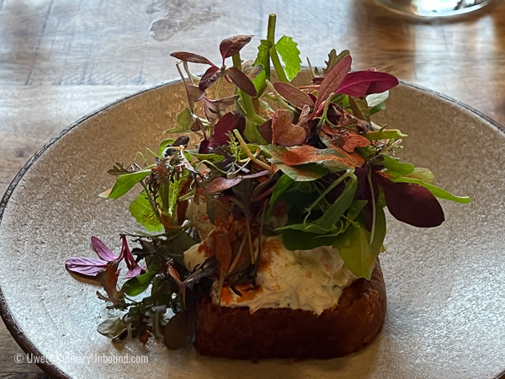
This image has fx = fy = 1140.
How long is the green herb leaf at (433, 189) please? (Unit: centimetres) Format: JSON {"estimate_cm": 3.2}
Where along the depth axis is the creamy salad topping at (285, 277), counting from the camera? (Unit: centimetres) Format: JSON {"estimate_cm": 44.4}
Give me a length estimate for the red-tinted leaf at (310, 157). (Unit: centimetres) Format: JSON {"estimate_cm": 3.5}
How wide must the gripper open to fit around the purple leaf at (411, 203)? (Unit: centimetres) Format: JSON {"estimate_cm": 1.6}
